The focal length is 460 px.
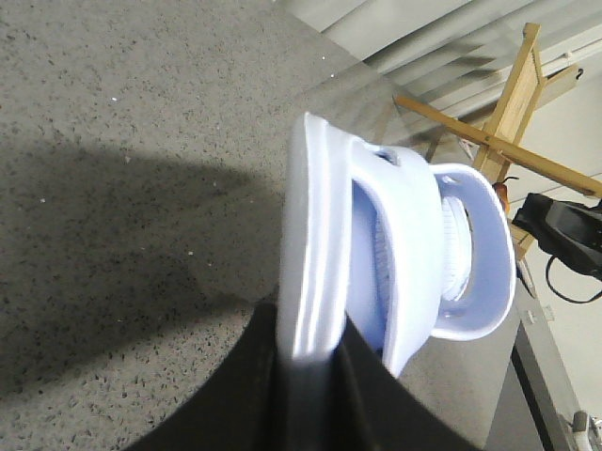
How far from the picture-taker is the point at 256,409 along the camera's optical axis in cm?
7.1

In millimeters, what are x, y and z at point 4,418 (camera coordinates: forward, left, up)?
(180, 115, -82)

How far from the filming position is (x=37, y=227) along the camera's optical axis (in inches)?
8.56

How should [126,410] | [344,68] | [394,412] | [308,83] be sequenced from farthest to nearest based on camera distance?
[344,68] > [308,83] > [126,410] > [394,412]

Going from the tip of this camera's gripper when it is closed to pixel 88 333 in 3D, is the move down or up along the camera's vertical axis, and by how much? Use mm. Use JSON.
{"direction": "down", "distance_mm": 27}

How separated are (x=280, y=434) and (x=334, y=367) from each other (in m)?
0.020

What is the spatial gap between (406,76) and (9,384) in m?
0.929

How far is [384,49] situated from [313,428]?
0.810 metres

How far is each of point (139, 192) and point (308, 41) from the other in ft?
1.361

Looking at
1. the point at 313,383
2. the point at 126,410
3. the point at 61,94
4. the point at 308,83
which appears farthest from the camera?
the point at 308,83

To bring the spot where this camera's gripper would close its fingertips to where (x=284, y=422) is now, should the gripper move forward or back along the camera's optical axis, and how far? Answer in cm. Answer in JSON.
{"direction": "back", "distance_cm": 2.2}

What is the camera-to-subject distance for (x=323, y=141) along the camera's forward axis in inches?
4.76

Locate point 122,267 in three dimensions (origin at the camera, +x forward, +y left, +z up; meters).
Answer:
(0.250, 0.096, -0.032)

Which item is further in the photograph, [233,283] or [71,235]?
[233,283]

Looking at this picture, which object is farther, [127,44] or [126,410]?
[127,44]

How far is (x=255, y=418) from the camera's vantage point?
0.068 metres

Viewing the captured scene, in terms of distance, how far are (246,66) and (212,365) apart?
0.933 feet

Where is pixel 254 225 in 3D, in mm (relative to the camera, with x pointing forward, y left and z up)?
(369, 38, -14)

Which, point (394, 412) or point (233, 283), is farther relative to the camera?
point (233, 283)

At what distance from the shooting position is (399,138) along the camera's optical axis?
86.8 centimetres

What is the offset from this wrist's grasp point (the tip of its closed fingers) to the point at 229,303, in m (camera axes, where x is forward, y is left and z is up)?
(0.196, 0.049, -0.032)

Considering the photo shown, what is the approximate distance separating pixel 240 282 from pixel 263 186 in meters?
0.101

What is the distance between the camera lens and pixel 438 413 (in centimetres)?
57.3

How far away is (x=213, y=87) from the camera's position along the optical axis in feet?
1.259

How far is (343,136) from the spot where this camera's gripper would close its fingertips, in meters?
0.056

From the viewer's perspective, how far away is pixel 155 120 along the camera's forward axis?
311mm

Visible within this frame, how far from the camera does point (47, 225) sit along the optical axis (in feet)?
0.729
